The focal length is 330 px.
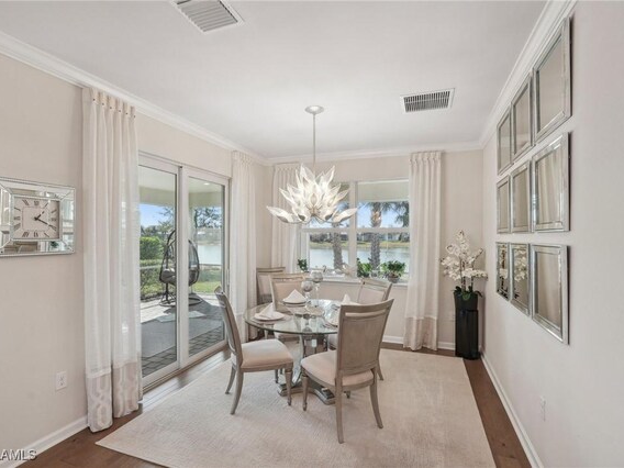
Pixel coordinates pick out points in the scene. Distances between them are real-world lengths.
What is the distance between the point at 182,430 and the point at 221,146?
125 inches

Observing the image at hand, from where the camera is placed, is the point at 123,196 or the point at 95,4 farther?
the point at 123,196

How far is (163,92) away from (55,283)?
1758 millimetres

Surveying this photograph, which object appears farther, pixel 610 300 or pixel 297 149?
pixel 297 149

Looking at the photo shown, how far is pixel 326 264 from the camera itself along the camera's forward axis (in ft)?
17.1

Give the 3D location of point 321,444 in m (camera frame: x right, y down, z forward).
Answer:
(0.07, 1.49, 2.33)

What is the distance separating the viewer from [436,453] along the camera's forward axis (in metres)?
2.24

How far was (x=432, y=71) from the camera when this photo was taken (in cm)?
249

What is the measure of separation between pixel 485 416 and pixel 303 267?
299 cm

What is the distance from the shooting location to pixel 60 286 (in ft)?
7.87

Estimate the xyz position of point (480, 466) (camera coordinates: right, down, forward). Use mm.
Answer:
(1083, 1493, 2113)

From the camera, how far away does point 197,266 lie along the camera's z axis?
3988mm

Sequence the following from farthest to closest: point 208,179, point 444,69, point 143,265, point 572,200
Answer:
point 208,179 → point 143,265 → point 444,69 → point 572,200

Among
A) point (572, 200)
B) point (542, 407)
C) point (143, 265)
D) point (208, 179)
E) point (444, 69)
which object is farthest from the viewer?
point (208, 179)

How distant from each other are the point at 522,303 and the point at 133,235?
3.15m

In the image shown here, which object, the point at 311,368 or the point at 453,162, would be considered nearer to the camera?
the point at 311,368

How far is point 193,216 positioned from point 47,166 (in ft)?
5.59

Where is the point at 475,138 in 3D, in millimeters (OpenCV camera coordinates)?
(2071, -1206, 4176)

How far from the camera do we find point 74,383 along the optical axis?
2492mm

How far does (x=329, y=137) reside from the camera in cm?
418

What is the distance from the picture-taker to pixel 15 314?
2.15 metres

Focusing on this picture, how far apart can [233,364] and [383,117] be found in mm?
2834

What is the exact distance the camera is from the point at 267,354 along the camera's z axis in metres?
2.87
